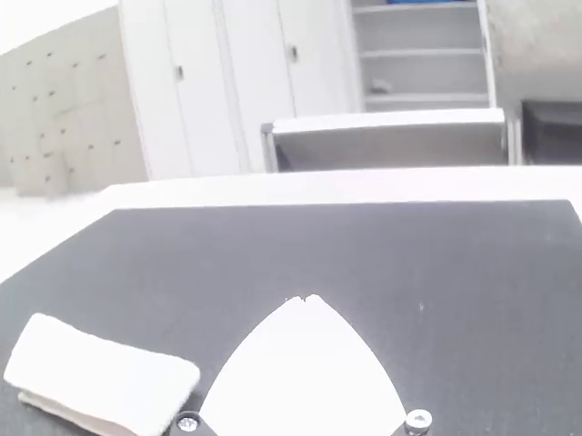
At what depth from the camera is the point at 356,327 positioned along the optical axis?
532 millimetres

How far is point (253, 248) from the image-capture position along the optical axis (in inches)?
30.57

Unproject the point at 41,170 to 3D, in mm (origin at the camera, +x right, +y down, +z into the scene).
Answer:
(-2645, -591, 4534)

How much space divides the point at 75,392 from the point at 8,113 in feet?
16.531

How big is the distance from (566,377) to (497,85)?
3.530 meters

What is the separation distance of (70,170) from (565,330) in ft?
15.656

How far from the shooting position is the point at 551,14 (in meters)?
3.034

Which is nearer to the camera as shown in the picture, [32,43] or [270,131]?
[270,131]

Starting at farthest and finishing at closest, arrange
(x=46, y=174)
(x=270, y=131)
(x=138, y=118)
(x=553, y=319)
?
(x=46, y=174) → (x=138, y=118) → (x=270, y=131) → (x=553, y=319)

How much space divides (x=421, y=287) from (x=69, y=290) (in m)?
0.524

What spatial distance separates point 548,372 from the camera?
0.395 meters

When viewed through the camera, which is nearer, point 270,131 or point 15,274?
point 15,274

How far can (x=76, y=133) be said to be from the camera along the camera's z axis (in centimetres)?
427.3

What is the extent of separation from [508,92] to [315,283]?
3.399m

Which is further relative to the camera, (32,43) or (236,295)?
(32,43)

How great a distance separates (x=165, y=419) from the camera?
0.389m

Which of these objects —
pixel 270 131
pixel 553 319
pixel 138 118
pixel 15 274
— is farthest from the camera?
pixel 138 118

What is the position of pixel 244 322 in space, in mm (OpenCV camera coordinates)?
(-62, 110, 571)

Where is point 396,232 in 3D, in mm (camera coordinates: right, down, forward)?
(150, 8, 758)

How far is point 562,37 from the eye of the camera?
10.098 feet

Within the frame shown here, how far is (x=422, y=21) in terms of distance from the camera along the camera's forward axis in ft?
10.718

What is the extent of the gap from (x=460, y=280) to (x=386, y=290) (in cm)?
9.4

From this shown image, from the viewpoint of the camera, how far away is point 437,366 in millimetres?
444
